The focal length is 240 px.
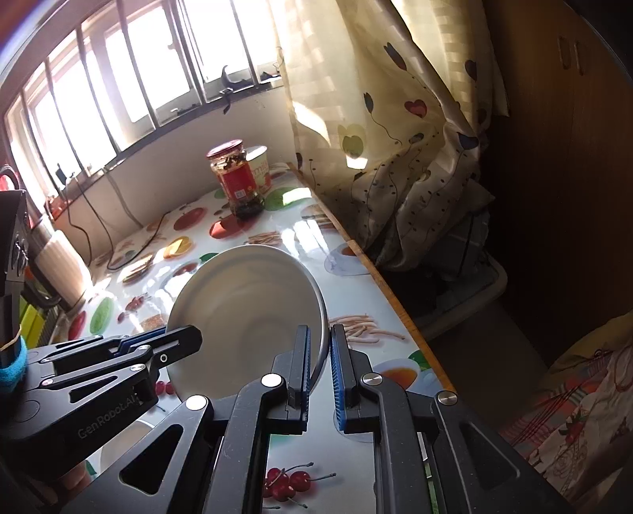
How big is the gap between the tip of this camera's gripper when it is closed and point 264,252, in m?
0.060

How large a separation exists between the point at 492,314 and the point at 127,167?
51.06 inches

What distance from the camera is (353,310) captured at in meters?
0.237

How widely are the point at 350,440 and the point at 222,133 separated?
651 millimetres

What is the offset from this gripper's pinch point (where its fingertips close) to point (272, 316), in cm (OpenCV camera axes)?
(-3.0, -0.5, 2.9)

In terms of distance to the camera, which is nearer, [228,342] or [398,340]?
[228,342]

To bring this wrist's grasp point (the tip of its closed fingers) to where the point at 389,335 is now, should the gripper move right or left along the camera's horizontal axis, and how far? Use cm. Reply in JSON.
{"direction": "right", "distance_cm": 6.6}

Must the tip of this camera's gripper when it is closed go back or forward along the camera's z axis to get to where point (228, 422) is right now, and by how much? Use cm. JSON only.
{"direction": "back", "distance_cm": 7.3}

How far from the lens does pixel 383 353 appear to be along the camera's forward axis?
0.651 ft

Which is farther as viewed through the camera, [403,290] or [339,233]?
[403,290]

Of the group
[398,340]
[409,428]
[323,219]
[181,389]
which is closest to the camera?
[409,428]

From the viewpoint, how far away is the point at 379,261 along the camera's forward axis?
0.522 metres

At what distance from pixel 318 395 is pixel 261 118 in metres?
0.609

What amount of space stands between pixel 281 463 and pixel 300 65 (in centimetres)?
60.4

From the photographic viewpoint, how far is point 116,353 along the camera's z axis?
0.104 meters

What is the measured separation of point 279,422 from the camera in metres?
0.064

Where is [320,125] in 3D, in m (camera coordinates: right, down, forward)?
(0.008, -0.299, 0.443)

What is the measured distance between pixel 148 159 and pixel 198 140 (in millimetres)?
150

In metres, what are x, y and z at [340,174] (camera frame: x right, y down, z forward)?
(0.053, -0.203, 0.497)

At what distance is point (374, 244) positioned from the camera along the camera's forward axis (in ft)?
1.729

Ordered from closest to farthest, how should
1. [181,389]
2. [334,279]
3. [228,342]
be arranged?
[181,389]
[228,342]
[334,279]

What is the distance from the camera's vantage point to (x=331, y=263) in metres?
0.287

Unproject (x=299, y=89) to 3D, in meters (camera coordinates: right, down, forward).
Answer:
(-0.035, -0.375, 0.405)

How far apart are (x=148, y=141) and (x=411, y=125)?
0.634m

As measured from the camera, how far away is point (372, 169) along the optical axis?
455mm

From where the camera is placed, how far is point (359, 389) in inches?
2.95
